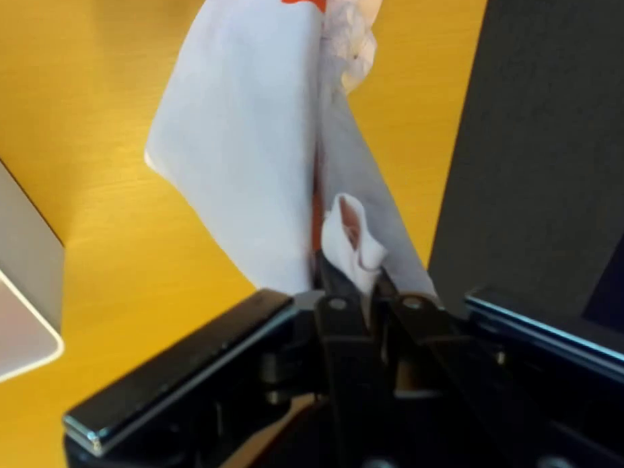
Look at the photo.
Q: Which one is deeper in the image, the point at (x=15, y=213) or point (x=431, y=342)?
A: the point at (x=15, y=213)
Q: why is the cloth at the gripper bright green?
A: it's not green, it's mostly white
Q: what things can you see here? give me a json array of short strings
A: ["black gripper", "cloth", "yellow wood-like surface", "dark flat panel", "pale object at the left edge"]
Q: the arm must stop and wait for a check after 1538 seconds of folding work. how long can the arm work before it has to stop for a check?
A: it can work for 1538 seconds before stopping.
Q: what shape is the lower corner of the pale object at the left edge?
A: its lower corner is rounded.
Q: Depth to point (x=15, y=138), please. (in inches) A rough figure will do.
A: ~19 inches
